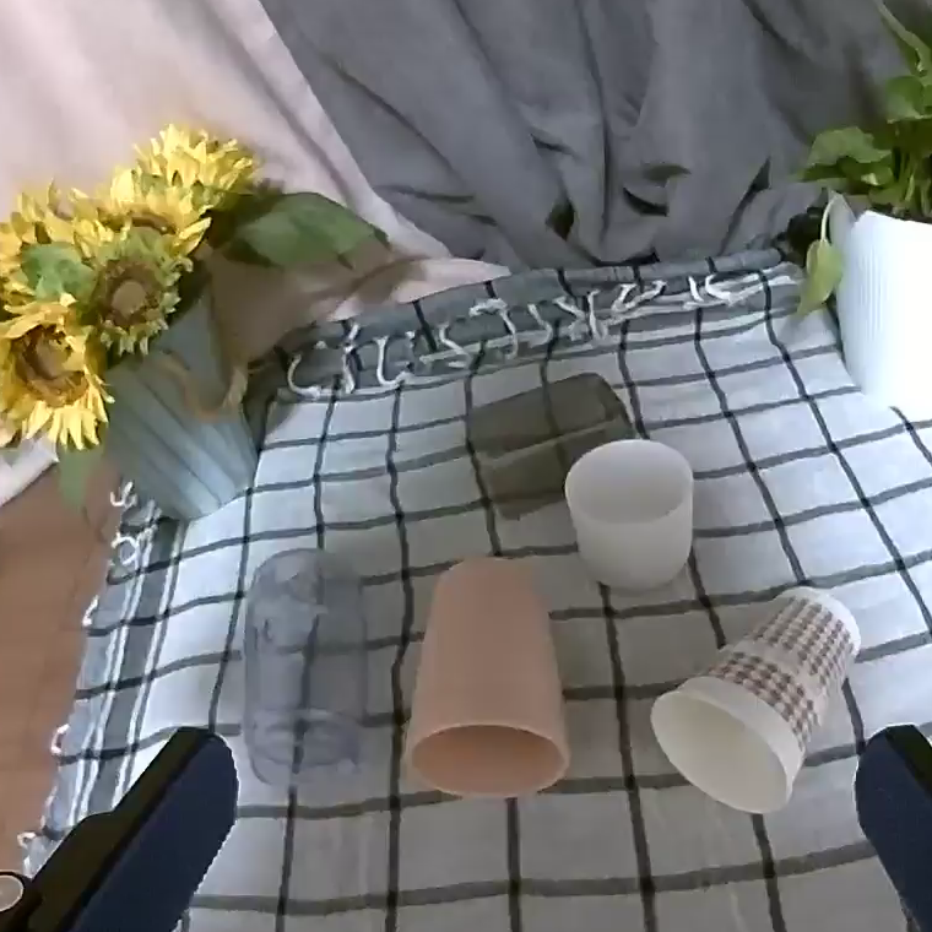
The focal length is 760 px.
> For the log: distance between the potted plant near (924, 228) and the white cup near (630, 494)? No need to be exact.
~9 inches
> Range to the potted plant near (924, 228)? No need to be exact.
~15 inches
